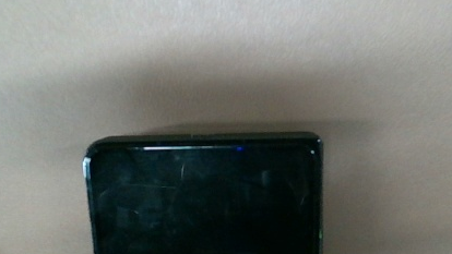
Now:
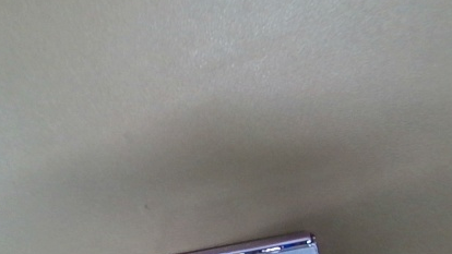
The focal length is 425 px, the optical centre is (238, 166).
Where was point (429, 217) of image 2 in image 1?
[83, 252]
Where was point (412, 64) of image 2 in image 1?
[56, 74]
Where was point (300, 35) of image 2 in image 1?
out of view
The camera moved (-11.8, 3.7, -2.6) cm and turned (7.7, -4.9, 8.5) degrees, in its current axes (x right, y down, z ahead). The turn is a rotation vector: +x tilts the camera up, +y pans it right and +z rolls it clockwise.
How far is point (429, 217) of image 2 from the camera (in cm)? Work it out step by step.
In image 1: (83, 252)
Lens distortion: small
Corrected for the turn = (83, 252) rotated by (-7.7, 4.9, -8.5) degrees = (136, 330)
Disparity in x = 136 − 429 = -293 px
Pixels from centre = 136 − 238 = -102 px
Depth = (focal length × move right − pixels from centre × move ahead) ÷ disparity = (425 × (-11.8) − (-102) × (-2.6)) ÷ (-293) = (-5015 − 265.2) ÷ (-293) = -5280.2 ÷ (-293) = 18.0 cm
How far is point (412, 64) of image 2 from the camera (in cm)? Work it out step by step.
In image 1: (56, 74)
Lens distortion: small
Corrected for the turn = (56, 74) rotated by (-7.7, 4.9, -8.5) degrees = (93, 158)
Disparity in x = 93 − 412 = -319 px
Pixels from centre = 93 − 238 = -145 px
Depth = (focal length × move right − pixels from centre × move ahead) ÷ disparity = (425 × (-11.8) − (-145) × (-2.6)) ÷ (-319) = (-5015 − 377) ÷ (-319) = -5392 ÷ (-319) = 16.9 cm
